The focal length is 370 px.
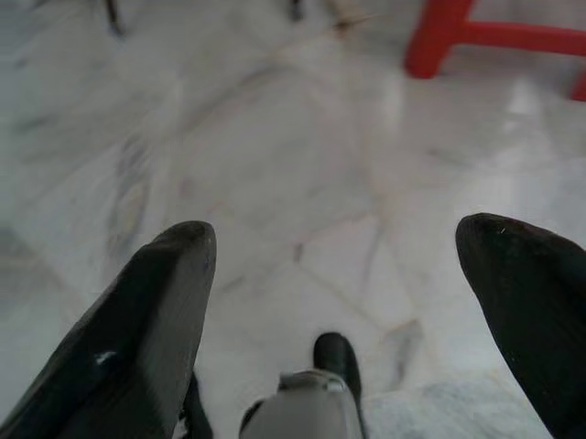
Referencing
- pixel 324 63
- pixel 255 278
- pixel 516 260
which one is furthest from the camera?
pixel 324 63

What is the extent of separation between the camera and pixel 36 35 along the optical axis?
92.7cm

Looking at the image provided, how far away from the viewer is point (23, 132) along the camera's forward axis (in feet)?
2.871

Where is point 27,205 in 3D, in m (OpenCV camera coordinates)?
(-0.584, -0.017, 0.832)

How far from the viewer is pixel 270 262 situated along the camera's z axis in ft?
2.282

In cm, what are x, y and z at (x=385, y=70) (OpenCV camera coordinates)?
(20.9, -31.3, 81.8)

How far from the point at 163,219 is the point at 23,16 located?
2.219ft

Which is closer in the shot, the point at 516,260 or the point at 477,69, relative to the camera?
the point at 516,260

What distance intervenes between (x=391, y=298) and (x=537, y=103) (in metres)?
0.568

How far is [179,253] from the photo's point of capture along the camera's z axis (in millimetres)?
74

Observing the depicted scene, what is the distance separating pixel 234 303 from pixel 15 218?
55.3 centimetres

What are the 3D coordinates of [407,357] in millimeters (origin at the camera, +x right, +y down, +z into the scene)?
(197, 241, 618)

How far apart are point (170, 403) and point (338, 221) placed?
644 mm

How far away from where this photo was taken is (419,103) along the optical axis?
806 millimetres

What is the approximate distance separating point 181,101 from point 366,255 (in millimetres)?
527

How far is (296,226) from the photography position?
714 millimetres

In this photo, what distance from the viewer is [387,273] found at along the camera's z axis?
2.169 feet

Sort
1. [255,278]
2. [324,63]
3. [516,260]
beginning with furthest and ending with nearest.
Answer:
[324,63] → [255,278] → [516,260]

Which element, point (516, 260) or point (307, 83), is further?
point (307, 83)

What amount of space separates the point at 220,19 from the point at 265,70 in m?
0.173

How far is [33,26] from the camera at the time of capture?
0.933m

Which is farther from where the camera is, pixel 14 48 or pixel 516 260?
pixel 14 48

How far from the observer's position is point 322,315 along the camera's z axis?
25.68 inches
